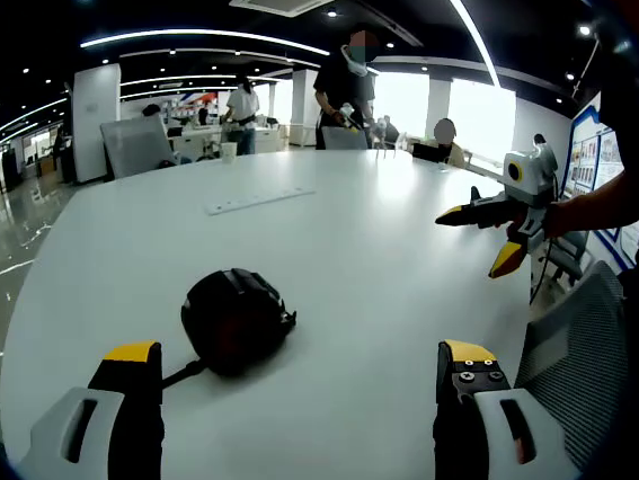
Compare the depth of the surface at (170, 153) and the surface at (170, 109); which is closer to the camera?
The surface at (170, 153).
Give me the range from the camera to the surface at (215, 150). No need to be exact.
Approx. 9 ft.
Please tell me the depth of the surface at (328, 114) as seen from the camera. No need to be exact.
Approx. 5 ft.
